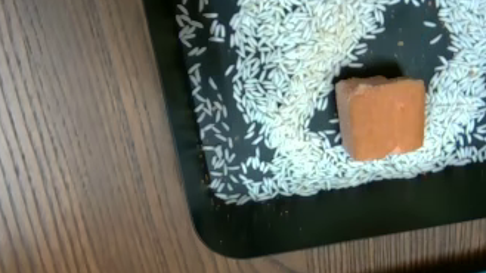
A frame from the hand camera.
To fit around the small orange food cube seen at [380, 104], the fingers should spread 4 centimeters.
